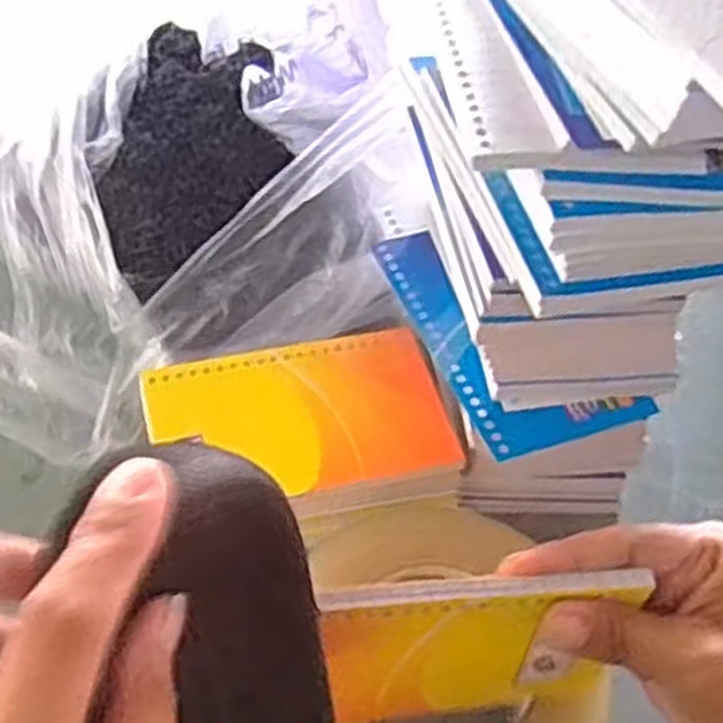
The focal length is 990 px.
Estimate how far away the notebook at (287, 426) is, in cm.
43.9
